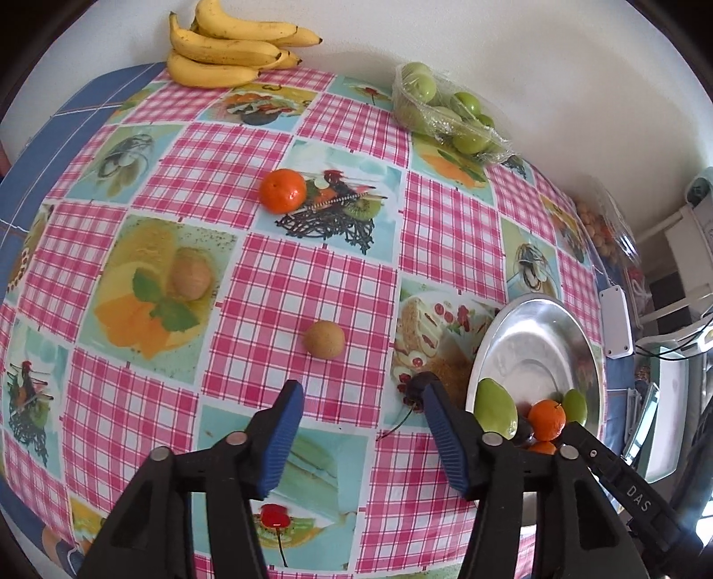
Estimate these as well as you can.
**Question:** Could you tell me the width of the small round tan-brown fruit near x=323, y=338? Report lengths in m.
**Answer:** About 0.027 metres.

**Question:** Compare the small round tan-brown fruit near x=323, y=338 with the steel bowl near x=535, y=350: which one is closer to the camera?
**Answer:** the small round tan-brown fruit

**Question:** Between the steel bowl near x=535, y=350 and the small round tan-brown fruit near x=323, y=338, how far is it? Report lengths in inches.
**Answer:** Around 8.9 inches, point to point.

